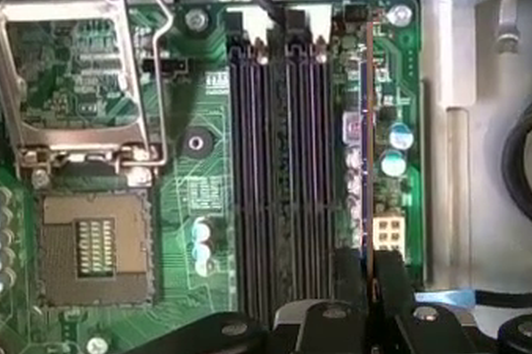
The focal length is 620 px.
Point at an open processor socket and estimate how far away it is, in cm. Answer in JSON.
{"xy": [95, 241], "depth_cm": 22.1}
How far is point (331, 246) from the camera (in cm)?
21.9
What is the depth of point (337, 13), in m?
0.218
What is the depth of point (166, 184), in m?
0.222
